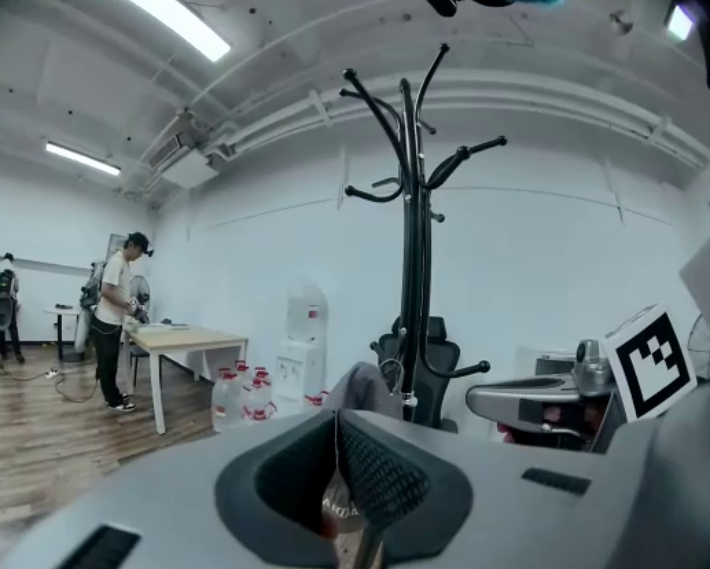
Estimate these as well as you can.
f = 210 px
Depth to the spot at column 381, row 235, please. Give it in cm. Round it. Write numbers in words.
One hundred seventy-four centimetres.
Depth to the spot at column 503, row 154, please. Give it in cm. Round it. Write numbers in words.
One hundred fifty centimetres.
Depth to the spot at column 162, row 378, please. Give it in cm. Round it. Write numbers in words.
Two hundred six centimetres.
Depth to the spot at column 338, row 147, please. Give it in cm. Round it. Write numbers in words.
Two hundred six centimetres.
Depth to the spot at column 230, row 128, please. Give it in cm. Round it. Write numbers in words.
One hundred eighty-nine centimetres.
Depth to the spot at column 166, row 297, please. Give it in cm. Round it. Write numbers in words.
Two hundred eighty-eight centimetres.
